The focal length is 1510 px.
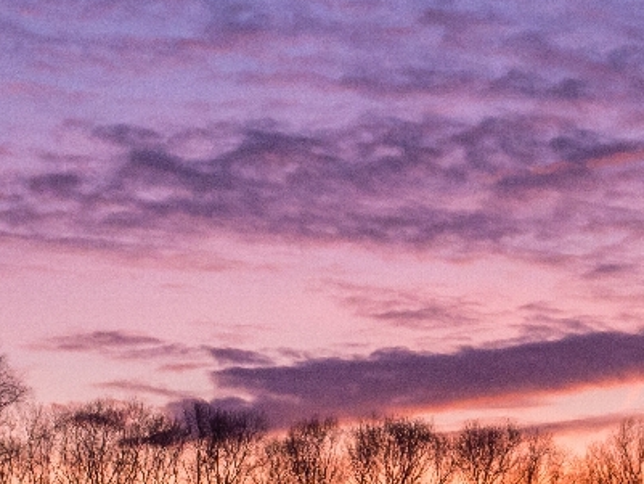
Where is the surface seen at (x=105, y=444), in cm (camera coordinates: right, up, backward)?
(-665, -626, -4708)

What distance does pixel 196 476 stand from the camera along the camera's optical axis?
161 feet

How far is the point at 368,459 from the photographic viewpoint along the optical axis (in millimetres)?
54303

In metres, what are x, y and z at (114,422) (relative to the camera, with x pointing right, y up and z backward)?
(-6.43, -5.63, -47.67)

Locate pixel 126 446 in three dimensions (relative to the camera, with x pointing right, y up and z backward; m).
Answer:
(-6.07, -6.37, -47.50)

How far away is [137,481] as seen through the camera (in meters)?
47.2

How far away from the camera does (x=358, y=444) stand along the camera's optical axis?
54.1m

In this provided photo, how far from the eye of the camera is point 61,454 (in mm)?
46922

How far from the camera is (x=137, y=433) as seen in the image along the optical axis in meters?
48.0

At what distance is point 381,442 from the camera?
5455cm

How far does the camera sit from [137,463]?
47.4 m

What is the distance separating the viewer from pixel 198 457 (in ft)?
161
